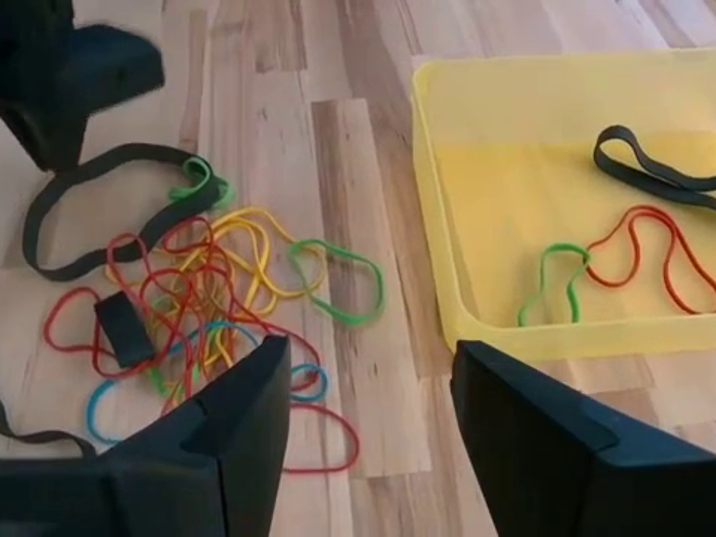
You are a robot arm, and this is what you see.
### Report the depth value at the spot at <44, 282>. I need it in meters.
0.294 meters

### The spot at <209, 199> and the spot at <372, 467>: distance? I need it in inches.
7.8 inches

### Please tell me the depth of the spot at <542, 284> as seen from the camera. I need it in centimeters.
30.2 centimeters

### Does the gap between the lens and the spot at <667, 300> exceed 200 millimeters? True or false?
true

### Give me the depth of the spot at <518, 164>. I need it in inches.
13.9 inches

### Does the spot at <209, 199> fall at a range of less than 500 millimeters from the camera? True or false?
true

